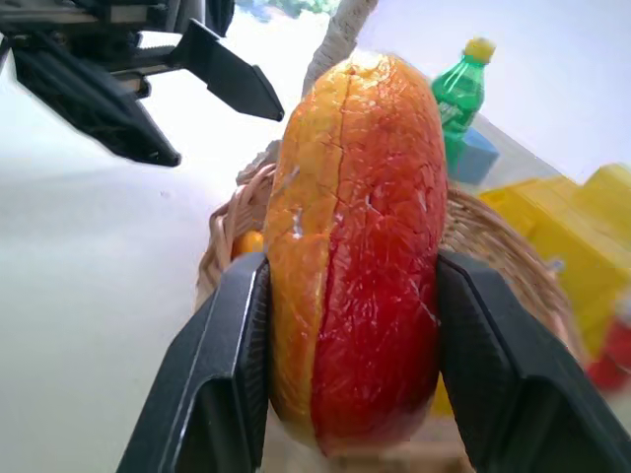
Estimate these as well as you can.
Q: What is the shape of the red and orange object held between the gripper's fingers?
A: It is elongated with rounded ends.
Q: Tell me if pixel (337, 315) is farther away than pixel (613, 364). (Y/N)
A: N.
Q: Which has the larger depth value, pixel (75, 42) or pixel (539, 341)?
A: pixel (75, 42)
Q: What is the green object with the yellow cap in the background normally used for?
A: Holding a drink
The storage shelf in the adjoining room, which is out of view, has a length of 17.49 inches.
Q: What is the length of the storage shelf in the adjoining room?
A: 17.49 inches
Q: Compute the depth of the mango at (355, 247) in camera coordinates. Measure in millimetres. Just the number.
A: 74
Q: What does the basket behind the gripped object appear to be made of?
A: It appears to be made of woven wicker or a similar material.
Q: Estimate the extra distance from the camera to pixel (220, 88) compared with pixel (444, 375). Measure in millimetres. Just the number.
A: 137
